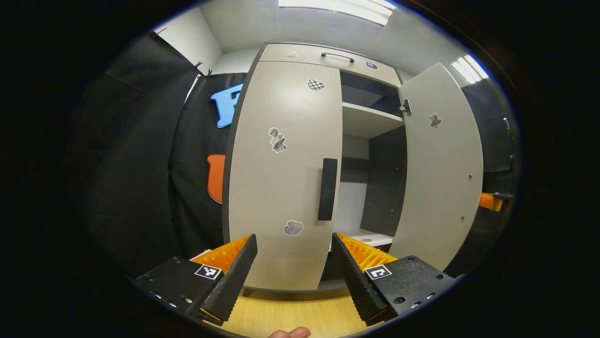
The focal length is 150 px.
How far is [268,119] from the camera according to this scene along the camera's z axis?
0.307 metres

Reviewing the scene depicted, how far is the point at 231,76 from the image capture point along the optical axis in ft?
2.276

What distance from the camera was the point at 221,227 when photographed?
0.652m

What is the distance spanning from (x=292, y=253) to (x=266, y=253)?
6.2cm

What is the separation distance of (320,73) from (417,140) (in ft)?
1.099

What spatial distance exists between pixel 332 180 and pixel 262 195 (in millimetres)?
148

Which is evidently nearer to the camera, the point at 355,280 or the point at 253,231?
the point at 355,280

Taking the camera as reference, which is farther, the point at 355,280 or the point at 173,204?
the point at 173,204

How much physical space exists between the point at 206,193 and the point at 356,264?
0.758m

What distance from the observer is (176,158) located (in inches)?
23.51

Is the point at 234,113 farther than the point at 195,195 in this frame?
No

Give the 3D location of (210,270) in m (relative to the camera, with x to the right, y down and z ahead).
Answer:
(-0.055, 0.070, 0.061)

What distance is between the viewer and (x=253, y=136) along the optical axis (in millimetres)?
303

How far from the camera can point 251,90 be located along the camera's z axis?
30.2 cm

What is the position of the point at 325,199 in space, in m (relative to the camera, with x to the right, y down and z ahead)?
(0.052, 0.063, 0.287)

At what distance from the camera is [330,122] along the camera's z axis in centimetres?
31.9

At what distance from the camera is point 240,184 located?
0.299 meters

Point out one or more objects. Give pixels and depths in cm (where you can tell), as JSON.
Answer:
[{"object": "shoe cabinet", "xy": [305, 54]}, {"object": "floor", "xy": [290, 314]}, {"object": "door handle", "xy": [327, 189], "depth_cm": 28.7}]
